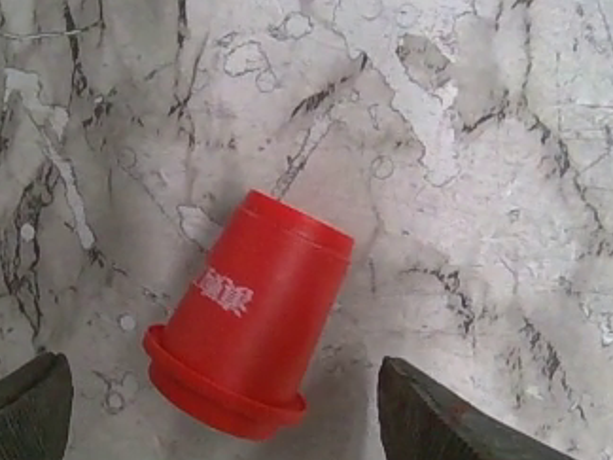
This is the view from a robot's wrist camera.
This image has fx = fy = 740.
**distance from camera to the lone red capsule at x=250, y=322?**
0.135 m or so.

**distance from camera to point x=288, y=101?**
0.160 m or so.

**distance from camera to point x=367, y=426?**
0.165 m or so.

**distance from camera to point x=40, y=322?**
0.181 m or so.

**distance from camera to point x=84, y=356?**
0.179 m or so.

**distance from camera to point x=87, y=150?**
0.172 m or so.

